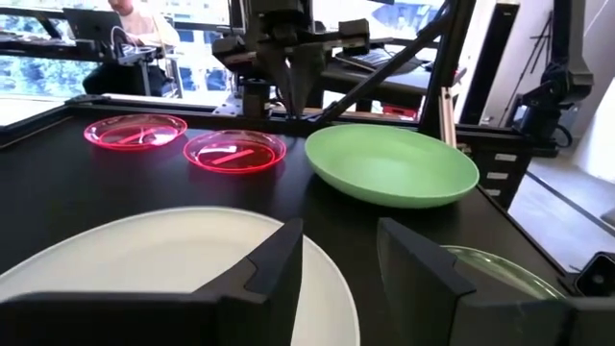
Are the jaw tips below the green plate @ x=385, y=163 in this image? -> Yes.
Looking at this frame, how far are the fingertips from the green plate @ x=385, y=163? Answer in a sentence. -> From the end effector fingertips to the green plate @ x=385, y=163 it is 16.4in.
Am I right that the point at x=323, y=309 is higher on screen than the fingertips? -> No.
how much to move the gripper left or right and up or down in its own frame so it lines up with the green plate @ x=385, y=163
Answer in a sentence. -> To line the gripper up with the green plate @ x=385, y=163 in its own frame, it should move 4.4in to the right and 3.9in down.
